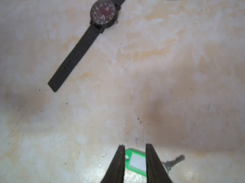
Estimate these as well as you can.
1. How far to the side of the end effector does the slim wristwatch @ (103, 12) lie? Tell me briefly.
44 millimeters left, roughly.
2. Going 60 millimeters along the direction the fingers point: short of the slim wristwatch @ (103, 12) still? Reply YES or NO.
YES
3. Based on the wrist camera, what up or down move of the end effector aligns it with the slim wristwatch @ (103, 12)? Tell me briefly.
116 millimeters up in the tool frame.
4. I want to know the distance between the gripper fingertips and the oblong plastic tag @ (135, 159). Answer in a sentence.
I'd put it at 49 millimeters.
